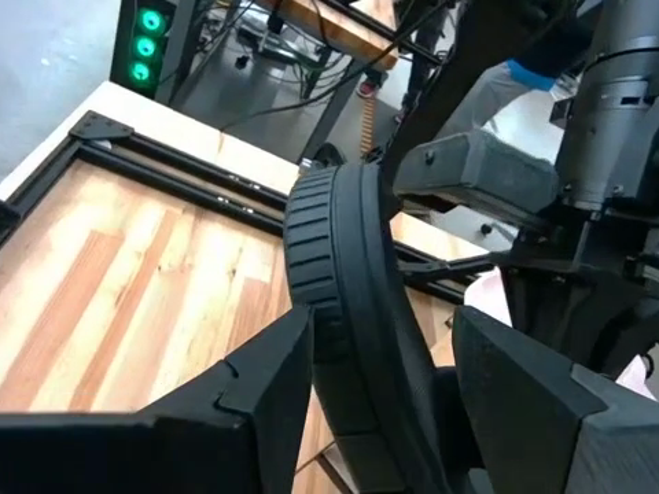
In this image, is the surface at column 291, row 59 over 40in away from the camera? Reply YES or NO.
YES.
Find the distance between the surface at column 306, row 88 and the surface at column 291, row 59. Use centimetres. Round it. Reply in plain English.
In the real scene, the surface at column 306, row 88 and the surface at column 291, row 59 are separated by 17cm, point to point.
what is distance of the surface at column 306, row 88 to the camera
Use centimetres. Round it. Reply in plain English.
Along the camera's viewing axis, the surface at column 306, row 88 is 247cm out.
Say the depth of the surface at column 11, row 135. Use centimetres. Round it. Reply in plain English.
The distance between the lens and the surface at column 11, row 135 is 166cm.
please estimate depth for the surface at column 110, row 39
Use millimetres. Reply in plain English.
The surface at column 110, row 39 sits 2330mm from the camera.
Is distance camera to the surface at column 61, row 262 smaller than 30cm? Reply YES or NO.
NO.
